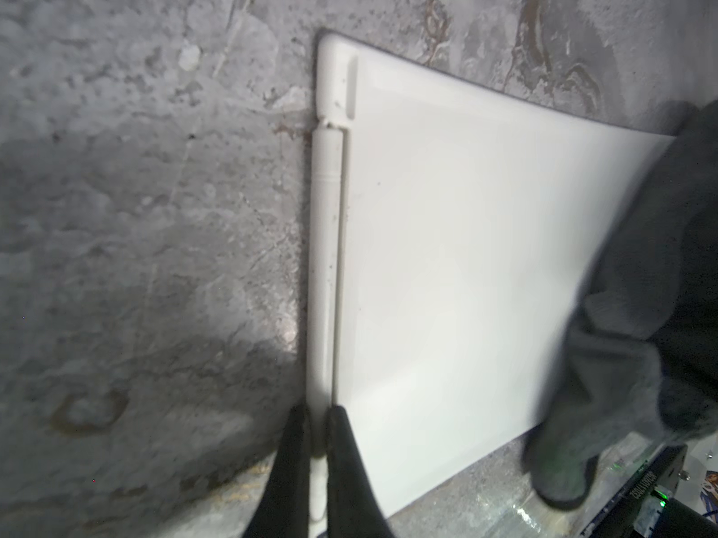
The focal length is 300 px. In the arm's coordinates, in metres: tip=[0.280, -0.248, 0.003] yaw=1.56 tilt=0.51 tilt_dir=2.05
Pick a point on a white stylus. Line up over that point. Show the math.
White stylus: at (325, 256)
Going straight down, the gripper lands at: (321, 428)
Offset right in the image ≈ -0.002 m
Offset up in the image ≈ 0.054 m
Image right, in the arm's axes = (cos(yaw), sin(yaw)) = (cos(1.56), sin(1.56)) = (0.011, 1.000)
Image up, in the arm's axes = (-sin(yaw), cos(yaw)) = (-1.000, 0.011)
Move = offset right × image right + offset up × image up = -0.002 × (0.011, 1.000) + 0.054 × (-1.000, 0.011) = (-0.054, -0.001) m
Goal = tip + move = (0.280, -0.248) + (-0.054, -0.001) = (0.226, -0.249) m
Distance to move = √((-0.054)² + (-0.001)²) = 0.054 m
Lined up to begin with (within 0.02 m)? 0.054 ≥ 0.02, so no
